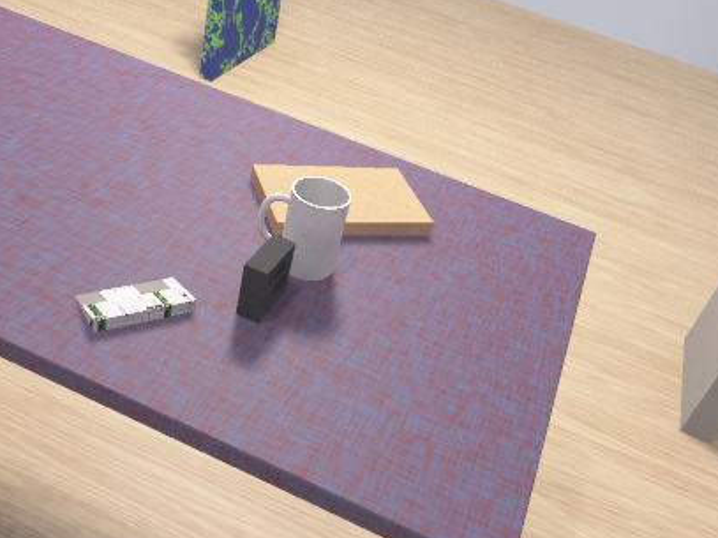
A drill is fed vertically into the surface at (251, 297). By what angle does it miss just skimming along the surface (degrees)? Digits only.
0
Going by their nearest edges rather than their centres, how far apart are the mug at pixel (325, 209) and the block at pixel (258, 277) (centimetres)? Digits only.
3.4
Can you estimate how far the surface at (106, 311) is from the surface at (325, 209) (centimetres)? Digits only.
29.0
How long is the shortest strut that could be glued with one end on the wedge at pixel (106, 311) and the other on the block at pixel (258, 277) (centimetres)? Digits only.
4.9
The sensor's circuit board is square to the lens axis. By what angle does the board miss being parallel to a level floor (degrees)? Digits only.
55
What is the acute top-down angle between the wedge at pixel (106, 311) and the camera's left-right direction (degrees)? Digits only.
33
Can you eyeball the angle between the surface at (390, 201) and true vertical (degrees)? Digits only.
90
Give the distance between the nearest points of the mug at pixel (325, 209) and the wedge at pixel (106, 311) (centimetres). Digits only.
13.2
